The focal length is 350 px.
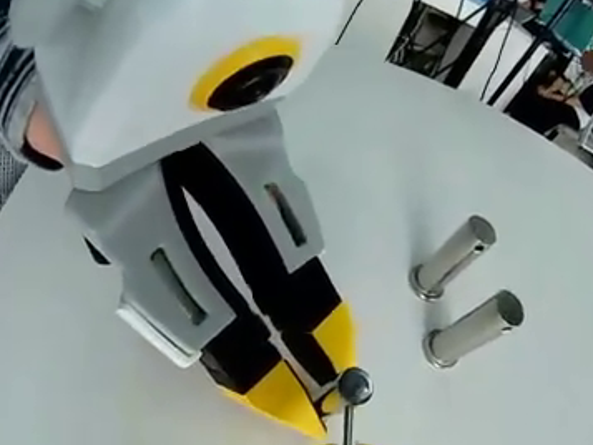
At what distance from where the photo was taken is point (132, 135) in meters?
0.071

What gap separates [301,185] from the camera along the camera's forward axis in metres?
0.140

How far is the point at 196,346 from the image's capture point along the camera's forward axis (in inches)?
4.05

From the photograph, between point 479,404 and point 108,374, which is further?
point 479,404

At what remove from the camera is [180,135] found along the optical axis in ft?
0.313

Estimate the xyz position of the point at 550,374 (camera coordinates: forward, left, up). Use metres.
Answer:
(0.197, -0.193, -0.107)

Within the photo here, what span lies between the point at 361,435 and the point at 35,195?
0.838 ft

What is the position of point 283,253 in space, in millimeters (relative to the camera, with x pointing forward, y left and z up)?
(130, 5, -11)

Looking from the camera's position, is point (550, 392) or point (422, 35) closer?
point (550, 392)

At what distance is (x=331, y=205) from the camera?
241 millimetres

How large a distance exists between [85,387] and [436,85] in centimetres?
48.9

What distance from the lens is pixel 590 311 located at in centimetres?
25.2

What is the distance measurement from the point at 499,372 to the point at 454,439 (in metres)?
0.061

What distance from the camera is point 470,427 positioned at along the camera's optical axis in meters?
0.163

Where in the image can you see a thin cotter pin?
(347, 424)

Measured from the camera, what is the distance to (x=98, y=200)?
0.093 meters

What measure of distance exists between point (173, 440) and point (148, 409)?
19mm

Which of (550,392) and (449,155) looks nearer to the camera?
(550,392)
